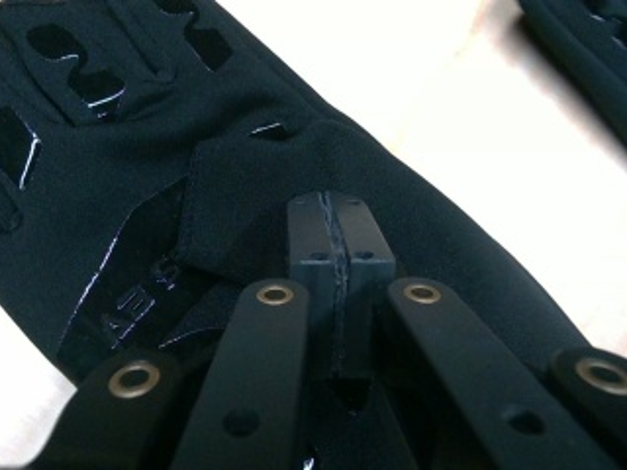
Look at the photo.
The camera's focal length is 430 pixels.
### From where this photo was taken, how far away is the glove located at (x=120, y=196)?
10.1 cm.

